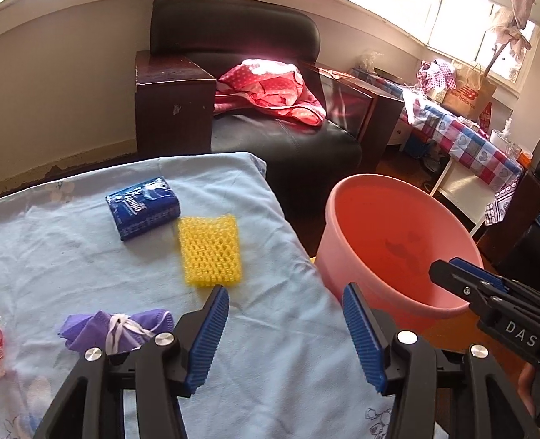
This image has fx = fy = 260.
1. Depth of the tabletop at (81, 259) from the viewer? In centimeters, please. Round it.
21 centimeters from the camera.
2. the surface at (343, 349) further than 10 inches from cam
Nope
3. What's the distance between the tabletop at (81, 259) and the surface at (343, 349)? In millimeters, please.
Somewhere around 266 millimeters.
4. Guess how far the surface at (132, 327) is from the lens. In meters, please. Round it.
It's roughly 0.16 meters from the lens.
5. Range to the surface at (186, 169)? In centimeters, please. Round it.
I'd estimate 33 centimeters.
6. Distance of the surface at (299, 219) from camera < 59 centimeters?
Nope
